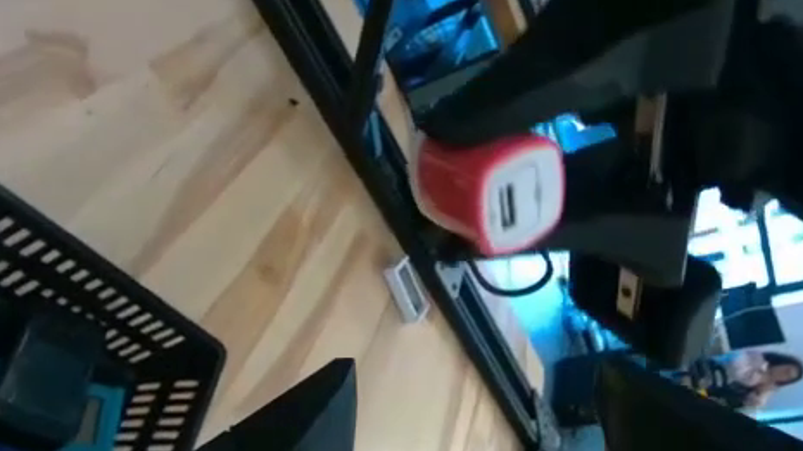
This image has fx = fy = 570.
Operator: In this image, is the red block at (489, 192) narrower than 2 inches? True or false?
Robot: true
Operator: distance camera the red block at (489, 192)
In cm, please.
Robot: 13.9 centimeters or so.
